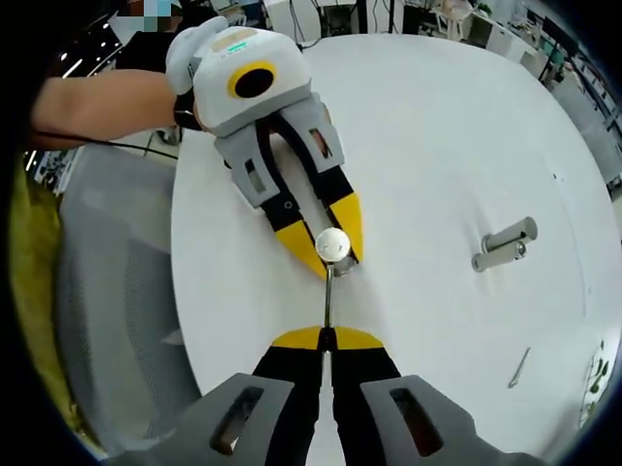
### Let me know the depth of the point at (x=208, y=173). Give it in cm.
22.1 centimeters

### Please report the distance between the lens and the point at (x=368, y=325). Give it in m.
0.155 meters

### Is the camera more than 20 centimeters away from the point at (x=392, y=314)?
no

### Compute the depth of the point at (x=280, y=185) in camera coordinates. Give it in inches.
5.3 inches

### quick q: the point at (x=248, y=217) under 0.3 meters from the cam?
yes

